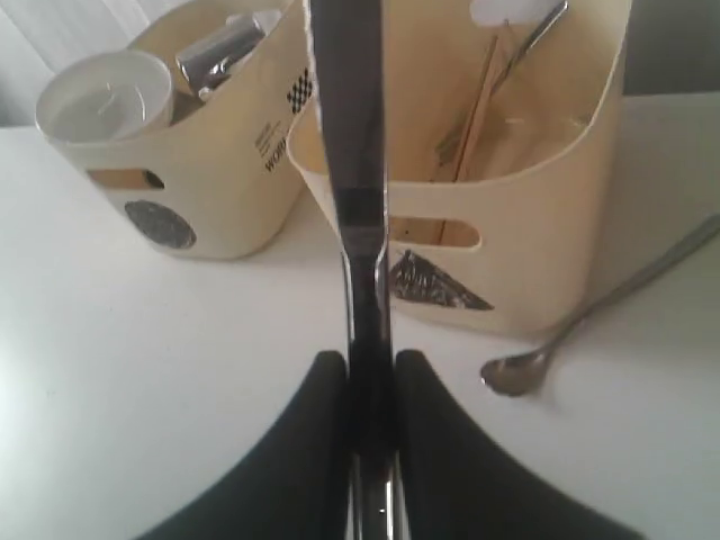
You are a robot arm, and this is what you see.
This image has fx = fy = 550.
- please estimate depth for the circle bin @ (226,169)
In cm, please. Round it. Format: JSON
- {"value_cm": 45}
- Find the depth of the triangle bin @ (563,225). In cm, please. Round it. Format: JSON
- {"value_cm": 28}
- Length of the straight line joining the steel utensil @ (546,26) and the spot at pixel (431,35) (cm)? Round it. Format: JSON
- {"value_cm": 9}
